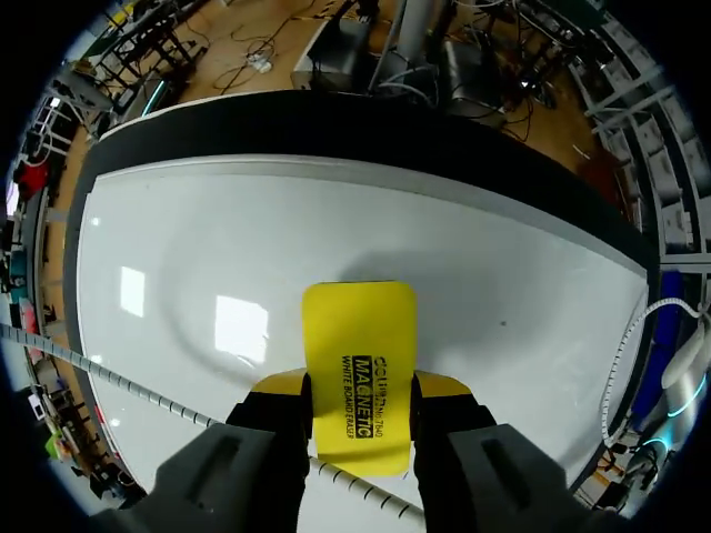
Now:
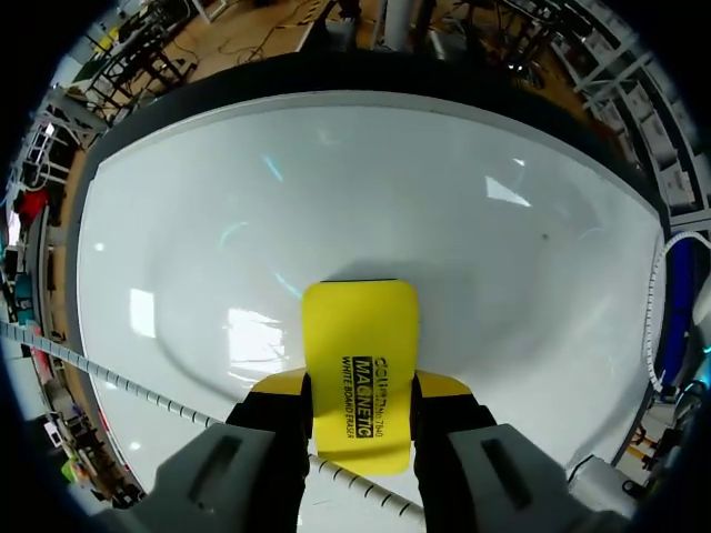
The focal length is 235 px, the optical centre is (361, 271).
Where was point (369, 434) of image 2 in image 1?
moved
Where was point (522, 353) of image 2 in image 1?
hidden
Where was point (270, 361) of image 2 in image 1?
hidden
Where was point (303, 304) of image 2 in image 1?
moved
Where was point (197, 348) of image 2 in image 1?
[195, 381]
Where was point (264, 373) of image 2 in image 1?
hidden
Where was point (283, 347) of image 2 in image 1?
hidden
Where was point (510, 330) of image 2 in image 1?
hidden
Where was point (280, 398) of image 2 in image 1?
on the gripper
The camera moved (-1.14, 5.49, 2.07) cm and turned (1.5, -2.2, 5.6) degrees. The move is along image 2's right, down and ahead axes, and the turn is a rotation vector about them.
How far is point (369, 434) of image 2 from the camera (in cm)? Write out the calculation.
Match in image 1: it moved, so can't triangulate
Depth: about 8.9 cm
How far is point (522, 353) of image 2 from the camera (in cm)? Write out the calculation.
Match in image 1: hidden, so can't triangulate
Depth: about 11.9 cm
